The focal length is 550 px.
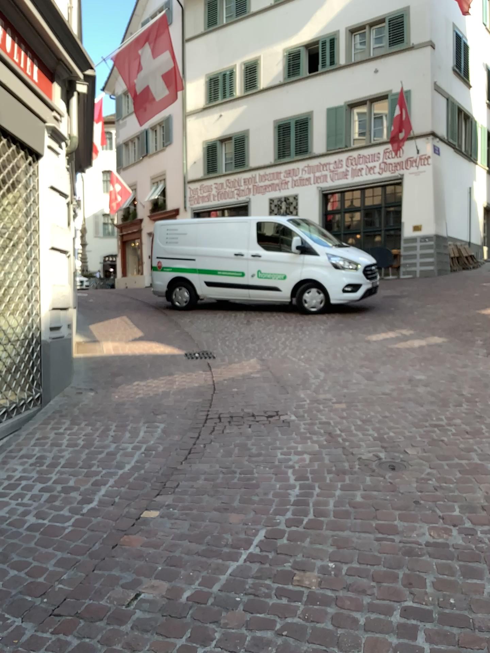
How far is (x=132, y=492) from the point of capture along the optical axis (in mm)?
3111

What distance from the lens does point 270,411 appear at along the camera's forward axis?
4.49m

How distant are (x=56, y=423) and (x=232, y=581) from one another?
2424mm

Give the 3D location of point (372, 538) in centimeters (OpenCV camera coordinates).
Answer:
(57, 97, 248)

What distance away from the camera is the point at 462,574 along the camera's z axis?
218 cm

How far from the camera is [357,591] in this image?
2121 millimetres

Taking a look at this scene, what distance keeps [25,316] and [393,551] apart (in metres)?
3.44

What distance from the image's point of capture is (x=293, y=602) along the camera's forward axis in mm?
2088

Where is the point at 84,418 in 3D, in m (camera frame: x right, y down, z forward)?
(-1.28, 0.74, 4.34)

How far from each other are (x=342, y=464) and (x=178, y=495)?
100 centimetres

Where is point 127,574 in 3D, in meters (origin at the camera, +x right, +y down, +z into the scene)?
(-0.51, 1.08, 2.37)

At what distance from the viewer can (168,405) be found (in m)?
4.70

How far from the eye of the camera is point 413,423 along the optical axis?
397 centimetres

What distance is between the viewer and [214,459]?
353cm

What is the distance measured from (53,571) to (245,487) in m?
1.09

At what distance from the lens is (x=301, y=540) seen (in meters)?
2.51

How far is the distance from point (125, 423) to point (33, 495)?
1186 mm
